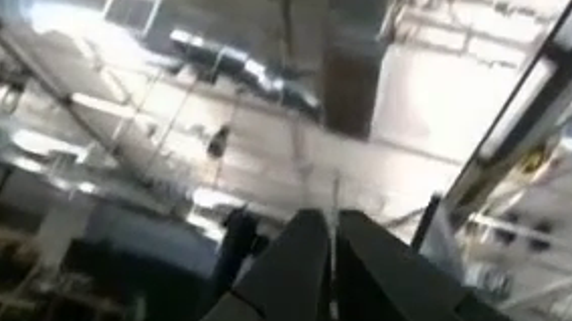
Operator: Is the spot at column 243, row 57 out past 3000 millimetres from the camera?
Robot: Yes
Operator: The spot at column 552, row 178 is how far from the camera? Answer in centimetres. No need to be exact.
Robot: 448 centimetres
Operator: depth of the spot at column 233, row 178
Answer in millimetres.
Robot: 5626 millimetres
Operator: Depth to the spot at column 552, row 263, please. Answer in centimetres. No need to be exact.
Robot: 522 centimetres
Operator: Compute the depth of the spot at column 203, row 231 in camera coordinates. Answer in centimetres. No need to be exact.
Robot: 546 centimetres
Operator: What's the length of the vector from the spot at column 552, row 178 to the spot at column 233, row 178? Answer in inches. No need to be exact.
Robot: 100 inches
